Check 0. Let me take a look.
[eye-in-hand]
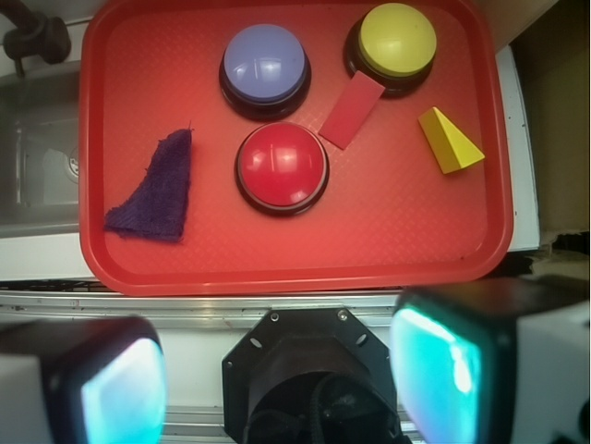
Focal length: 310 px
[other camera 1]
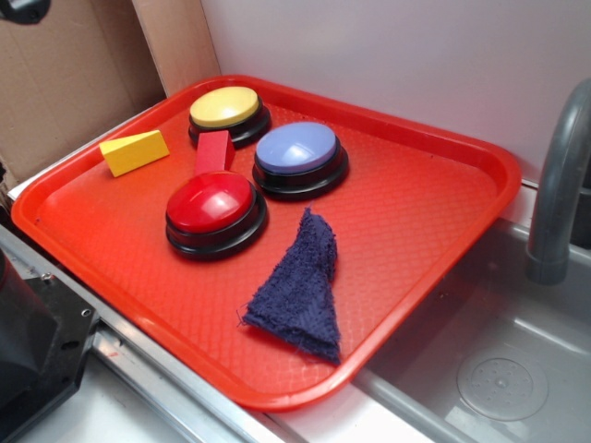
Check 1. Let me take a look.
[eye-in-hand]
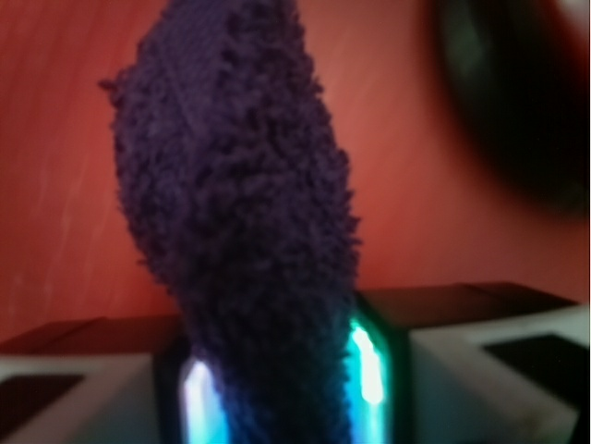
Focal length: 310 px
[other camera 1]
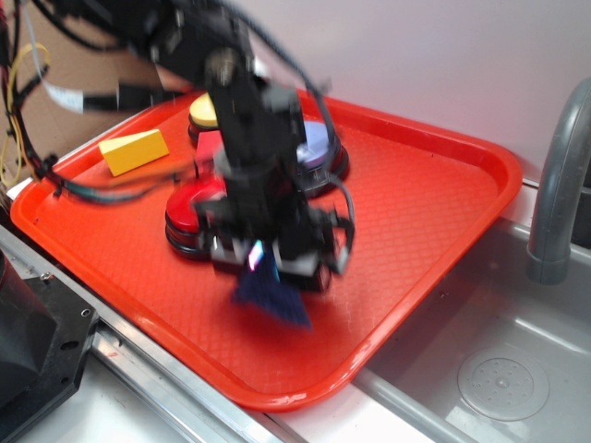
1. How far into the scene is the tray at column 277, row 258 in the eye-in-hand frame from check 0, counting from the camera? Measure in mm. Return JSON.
{"answer_mm": 288}
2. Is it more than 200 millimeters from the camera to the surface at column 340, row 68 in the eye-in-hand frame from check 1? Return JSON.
{"answer": false}
